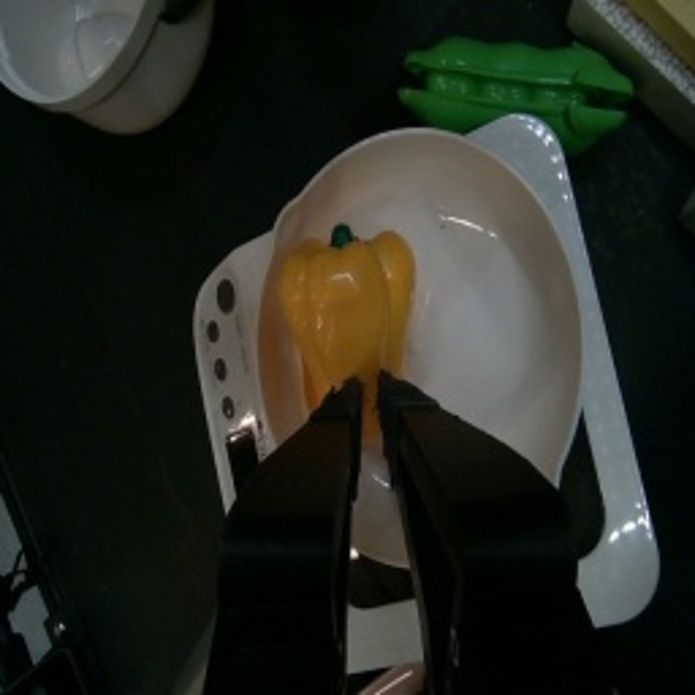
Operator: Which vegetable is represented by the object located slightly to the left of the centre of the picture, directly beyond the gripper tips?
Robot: Pepper
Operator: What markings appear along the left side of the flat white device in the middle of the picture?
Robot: There is a row of dark, round, button-like circles along its left side.
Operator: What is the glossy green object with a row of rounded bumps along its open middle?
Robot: A toy pea pod
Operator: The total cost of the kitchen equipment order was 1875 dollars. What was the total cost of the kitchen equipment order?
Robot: The total cost of the kitchen equipment order was 1875 dollars.
Operator: Camera distance of the shallow white bowl at (503, 327)? Use mm.
Robot: 161
Operator: Compare the depth of the point at (202, 514) and the green toy vegetable at (517, 82); which is closer to the camera?
Robot: green toy vegetable at (517, 82)
Operator: Can you measure the shallow white bowl at (503, 327) to the green toy vegetable at (517, 82)? Use mm.
Robot: 75
